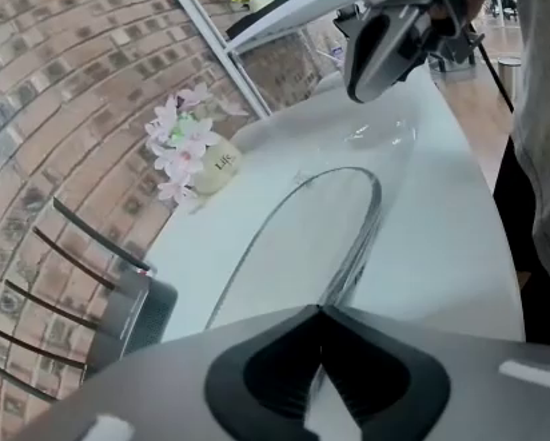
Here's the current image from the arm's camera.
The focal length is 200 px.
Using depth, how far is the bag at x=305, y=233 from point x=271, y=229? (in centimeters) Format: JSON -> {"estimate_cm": 5.1}
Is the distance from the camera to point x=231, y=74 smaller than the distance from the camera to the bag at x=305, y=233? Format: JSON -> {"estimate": false}
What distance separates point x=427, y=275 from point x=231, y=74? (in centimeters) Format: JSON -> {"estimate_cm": 81.1}
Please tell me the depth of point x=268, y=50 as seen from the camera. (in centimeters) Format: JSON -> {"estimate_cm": 84.3}
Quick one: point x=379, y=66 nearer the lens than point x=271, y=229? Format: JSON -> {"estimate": true}
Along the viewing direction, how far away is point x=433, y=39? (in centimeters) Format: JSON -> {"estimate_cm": 10.5}
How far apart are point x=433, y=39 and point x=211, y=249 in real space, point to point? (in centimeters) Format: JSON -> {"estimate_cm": 36.9}
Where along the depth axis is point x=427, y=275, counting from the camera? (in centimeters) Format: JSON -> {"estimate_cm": 11.4}
